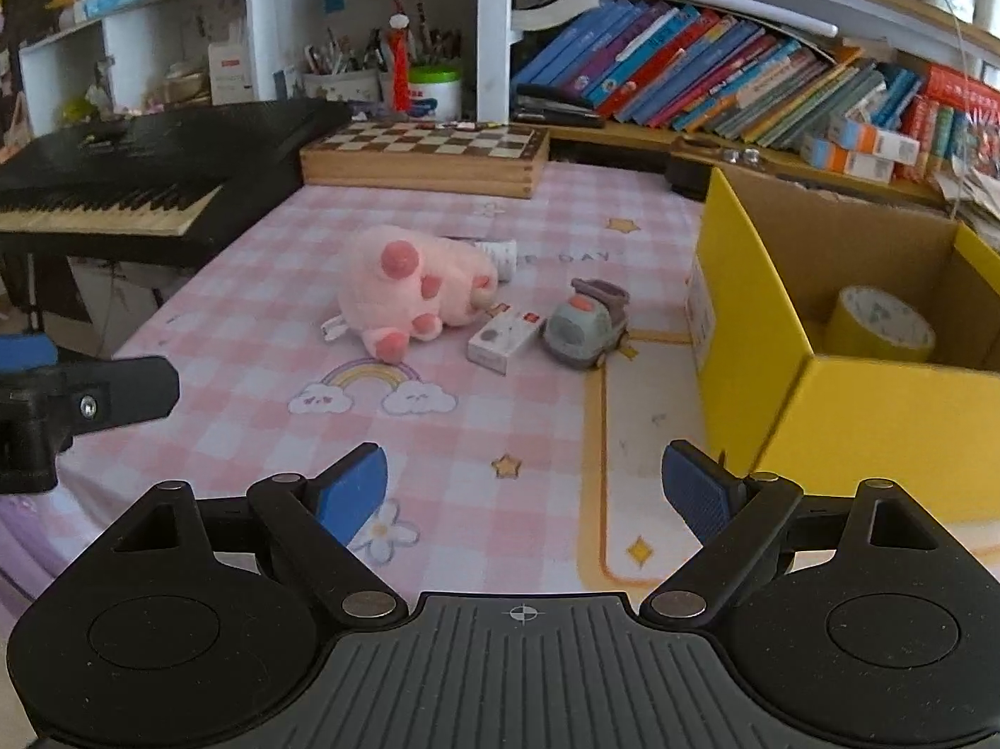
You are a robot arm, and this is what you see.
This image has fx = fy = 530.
Wider than 9 in? I mean the pink plush animal.
No.
Which is further off, the grey toy truck or the open yellow cardboard box?
The grey toy truck.
Depth of the small white carton from the viewer?
13.8 in.
I'd like the distance from the camera to the pink checked tablecloth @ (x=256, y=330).
14.4 in.
The small white carton @ (x=505, y=335) is how far from the pink plush animal @ (x=411, y=287)?
2.8 in.
